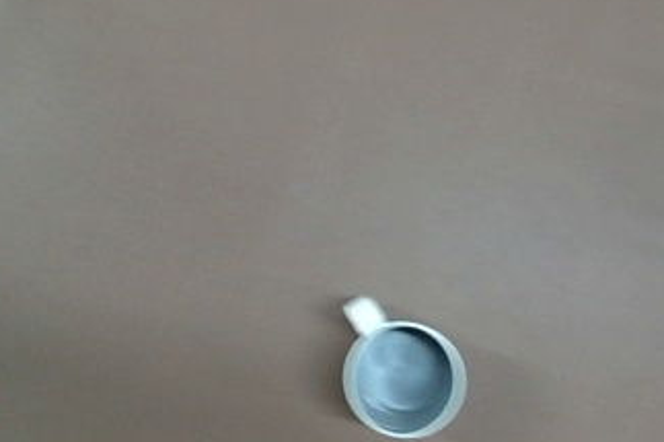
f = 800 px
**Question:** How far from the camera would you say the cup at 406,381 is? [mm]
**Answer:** 651

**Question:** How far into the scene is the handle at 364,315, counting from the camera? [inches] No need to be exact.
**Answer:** 26

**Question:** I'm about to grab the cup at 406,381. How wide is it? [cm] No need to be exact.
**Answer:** 9

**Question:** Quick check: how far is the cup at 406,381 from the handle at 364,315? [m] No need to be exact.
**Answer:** 0.06

